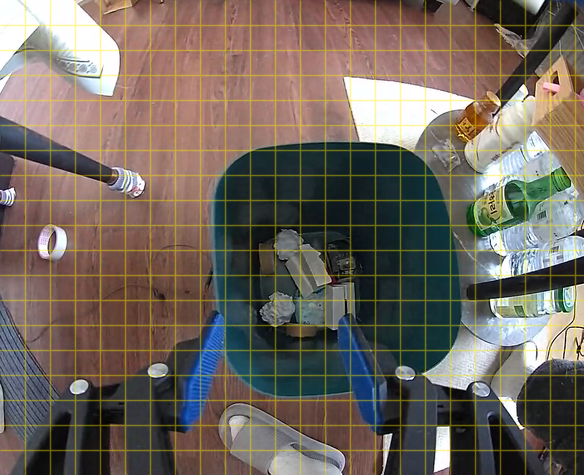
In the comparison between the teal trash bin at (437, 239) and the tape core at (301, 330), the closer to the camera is the teal trash bin.
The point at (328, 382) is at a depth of 22.6cm.
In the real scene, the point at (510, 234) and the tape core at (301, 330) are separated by 42.1cm, point to point.
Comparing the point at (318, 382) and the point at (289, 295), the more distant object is the point at (289, 295).
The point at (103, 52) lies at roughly 20.0cm from the camera.
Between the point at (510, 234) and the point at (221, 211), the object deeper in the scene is the point at (510, 234).
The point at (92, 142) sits 55.2cm from the camera.
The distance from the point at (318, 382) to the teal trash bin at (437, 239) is 18.5cm.
